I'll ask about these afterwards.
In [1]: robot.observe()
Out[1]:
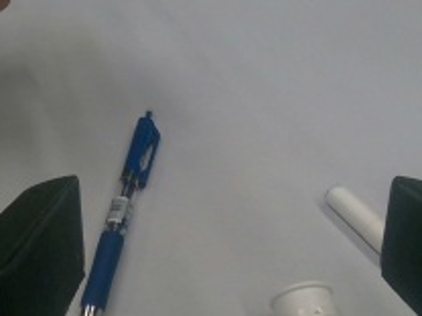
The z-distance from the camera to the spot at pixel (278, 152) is 27 centimetres.
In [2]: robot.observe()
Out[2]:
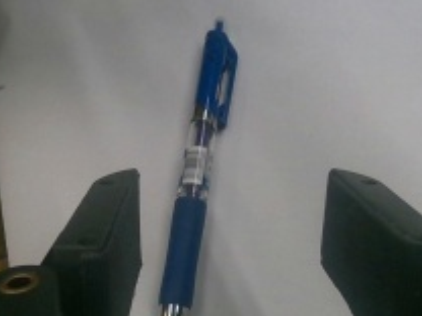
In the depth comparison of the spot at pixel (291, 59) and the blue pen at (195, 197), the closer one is the blue pen at (195, 197).
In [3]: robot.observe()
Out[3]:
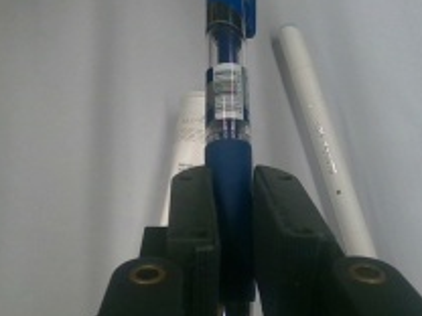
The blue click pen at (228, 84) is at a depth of 9 centimetres.
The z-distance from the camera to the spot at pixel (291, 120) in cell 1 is 29 centimetres.
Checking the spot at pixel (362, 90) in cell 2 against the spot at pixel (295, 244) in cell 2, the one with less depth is the spot at pixel (295, 244) in cell 2.
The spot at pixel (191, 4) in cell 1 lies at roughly 39 centimetres from the camera.
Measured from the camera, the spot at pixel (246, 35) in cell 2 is 21 centimetres away.
